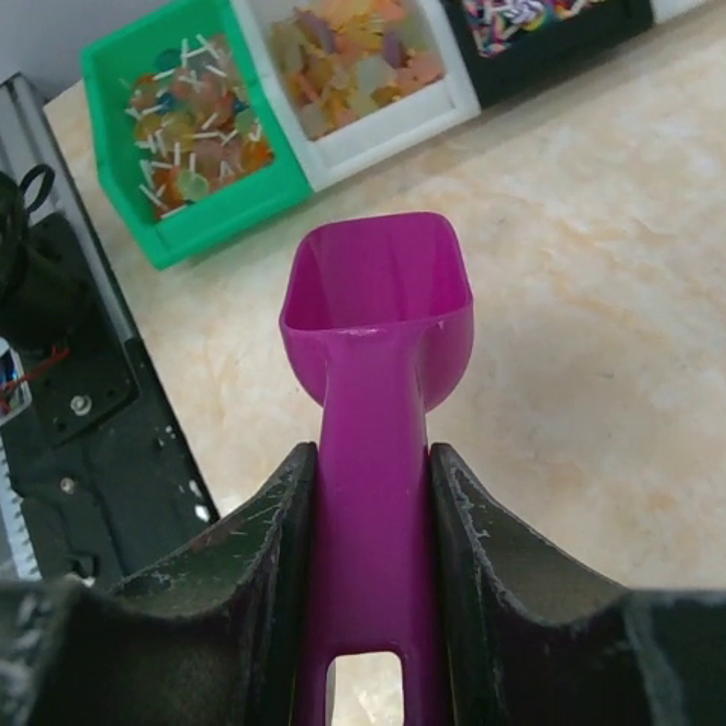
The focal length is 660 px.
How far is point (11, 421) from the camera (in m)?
0.46
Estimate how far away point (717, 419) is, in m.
0.33
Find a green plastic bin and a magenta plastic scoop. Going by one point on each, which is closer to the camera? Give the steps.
Green plastic bin: pixel (117, 59), depth ≈ 48.4 cm
Magenta plastic scoop: pixel (412, 339), depth ≈ 16.1 cm
Compare the depths: 16.1 < 48.4
Closer to the camera: magenta plastic scoop
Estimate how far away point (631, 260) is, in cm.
38.0
